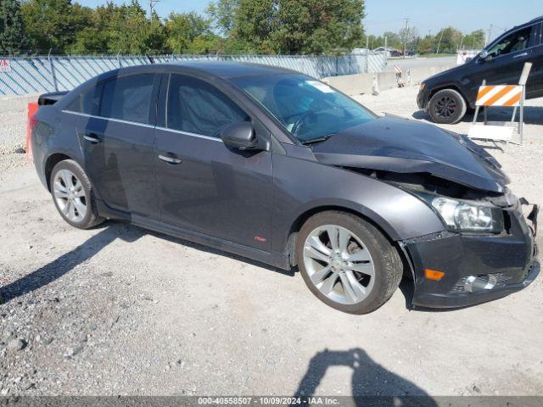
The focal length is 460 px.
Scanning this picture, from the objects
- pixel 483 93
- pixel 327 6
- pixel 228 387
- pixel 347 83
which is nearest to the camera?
pixel 228 387

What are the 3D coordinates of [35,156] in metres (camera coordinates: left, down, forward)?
(2.61, -0.52, 5.04)

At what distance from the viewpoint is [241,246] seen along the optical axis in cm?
361

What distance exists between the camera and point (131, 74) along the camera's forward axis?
4.21m

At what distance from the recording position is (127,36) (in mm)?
36312

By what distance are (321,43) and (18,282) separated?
37282 mm

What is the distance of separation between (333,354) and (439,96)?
9.82m

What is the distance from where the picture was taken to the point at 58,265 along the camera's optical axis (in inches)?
160

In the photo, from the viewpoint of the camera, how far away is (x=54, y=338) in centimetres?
303

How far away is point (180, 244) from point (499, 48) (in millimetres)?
9543

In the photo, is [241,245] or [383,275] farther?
[241,245]

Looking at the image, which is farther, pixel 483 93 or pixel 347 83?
pixel 347 83

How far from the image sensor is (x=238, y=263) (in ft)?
13.4

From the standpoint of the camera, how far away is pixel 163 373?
2.72 m

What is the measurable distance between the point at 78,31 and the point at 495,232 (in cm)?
5146

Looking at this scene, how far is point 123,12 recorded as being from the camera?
4738 centimetres

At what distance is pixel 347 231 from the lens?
308 cm

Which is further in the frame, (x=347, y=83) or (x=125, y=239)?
(x=347, y=83)

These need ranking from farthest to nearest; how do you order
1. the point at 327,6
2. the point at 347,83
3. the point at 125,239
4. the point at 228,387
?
the point at 327,6, the point at 347,83, the point at 125,239, the point at 228,387

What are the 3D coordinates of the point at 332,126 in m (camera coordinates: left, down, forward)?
(-0.50, -0.63, 3.75)

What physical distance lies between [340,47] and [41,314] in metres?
40.3

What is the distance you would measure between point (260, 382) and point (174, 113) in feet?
7.51

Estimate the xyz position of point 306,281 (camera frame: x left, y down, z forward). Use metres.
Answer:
(-0.27, 0.59, 3.44)
